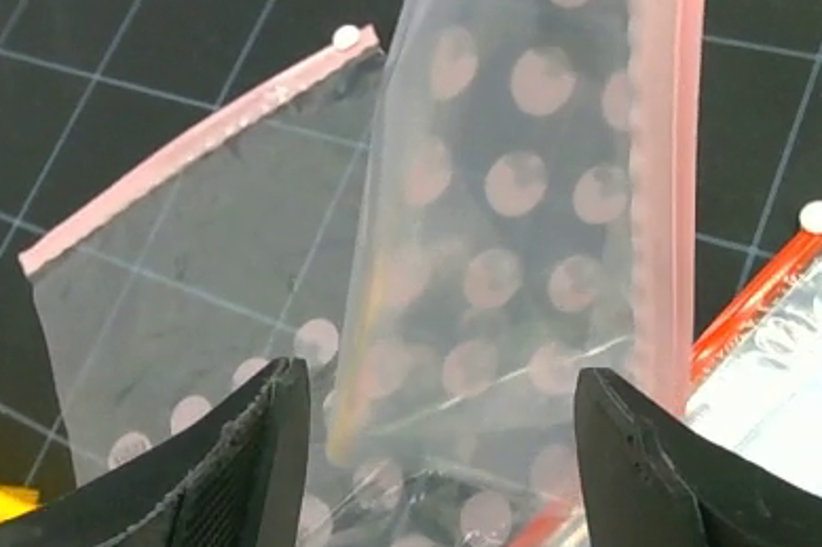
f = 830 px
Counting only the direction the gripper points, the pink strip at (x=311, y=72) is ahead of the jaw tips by 32.5 cm.
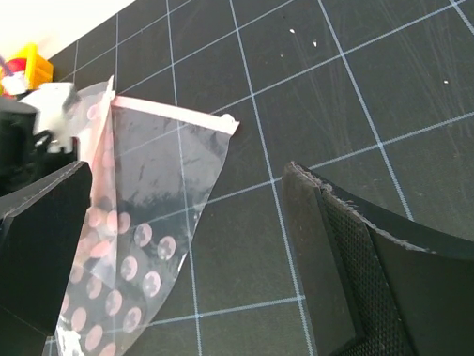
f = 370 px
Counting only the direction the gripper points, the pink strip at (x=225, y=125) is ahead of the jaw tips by 19.6 cm.
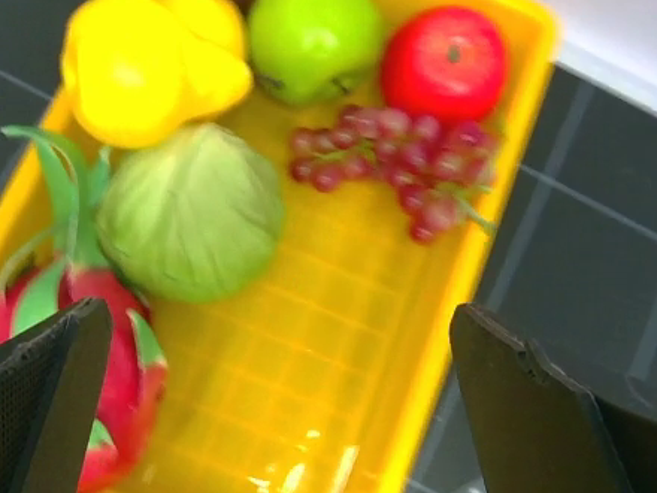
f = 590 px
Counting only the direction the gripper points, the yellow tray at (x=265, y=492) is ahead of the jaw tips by 2.6 cm.
